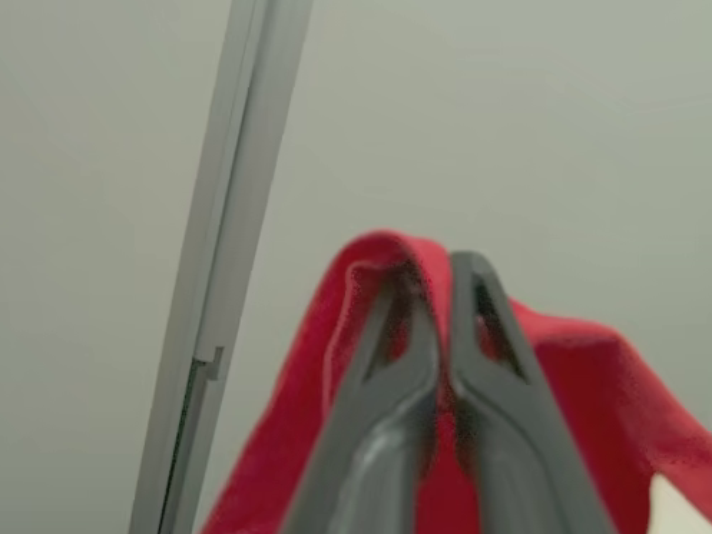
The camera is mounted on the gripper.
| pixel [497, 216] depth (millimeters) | 772 |
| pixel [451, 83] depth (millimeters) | 691 |
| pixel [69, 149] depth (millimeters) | 539 |
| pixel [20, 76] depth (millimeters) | 507 |
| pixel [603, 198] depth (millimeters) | 845 |
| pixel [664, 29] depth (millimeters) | 809 |
